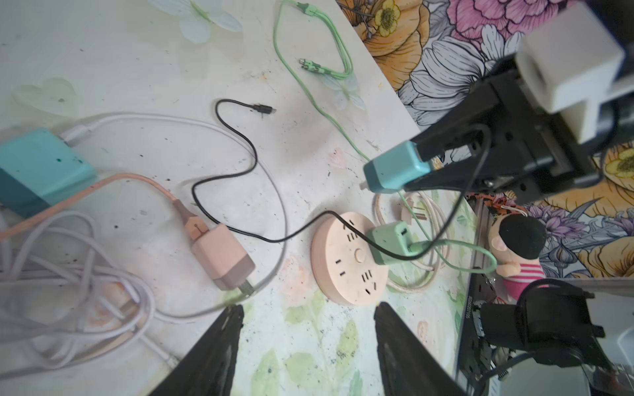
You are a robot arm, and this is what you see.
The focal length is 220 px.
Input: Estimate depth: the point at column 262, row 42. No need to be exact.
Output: approx. 33 centimetres
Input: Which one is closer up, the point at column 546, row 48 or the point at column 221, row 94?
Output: the point at column 546, row 48
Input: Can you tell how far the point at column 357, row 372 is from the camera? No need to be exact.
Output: approx. 25 centimetres
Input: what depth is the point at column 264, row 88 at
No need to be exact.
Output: approx. 30 centimetres
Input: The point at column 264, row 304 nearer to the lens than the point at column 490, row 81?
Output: no
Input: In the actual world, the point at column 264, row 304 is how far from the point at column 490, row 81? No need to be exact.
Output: approx. 26 centimetres
